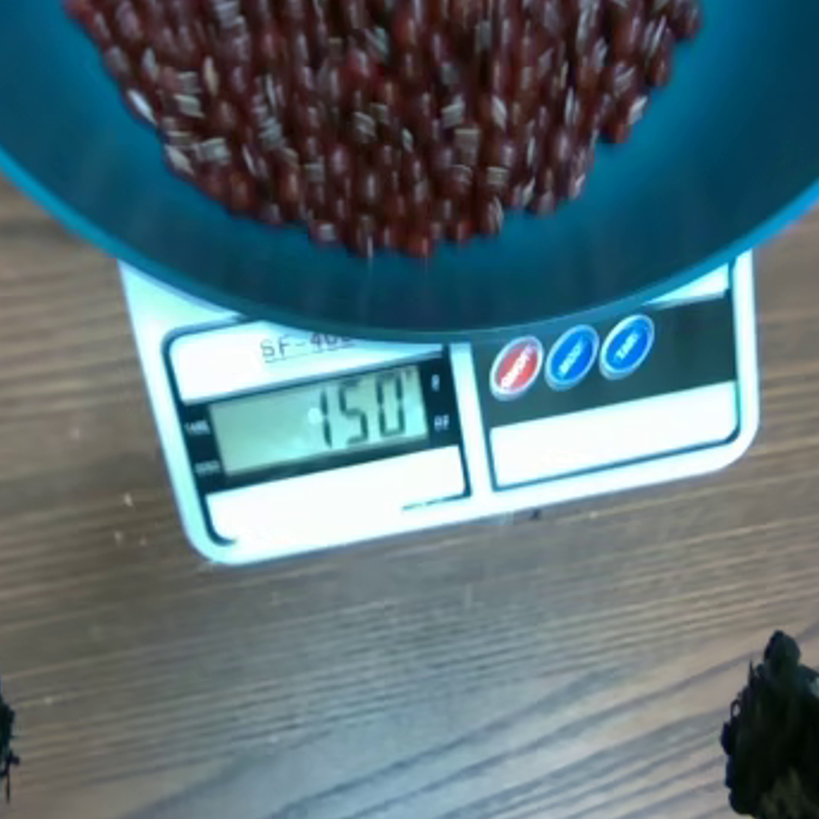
Query: What advance is still needed to bring the fingertips level with the blue bowl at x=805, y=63?
Result: 7.2 centimeters
Query: How far ahead of the fingertips is the white scale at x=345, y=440, measured along the gripper's pointing direction?
Result: 10.3 centimeters
Query: sideways + vertical offset from gripper axis to the blue bowl
Result: 7.1 centimeters to the right, 6.9 centimeters up
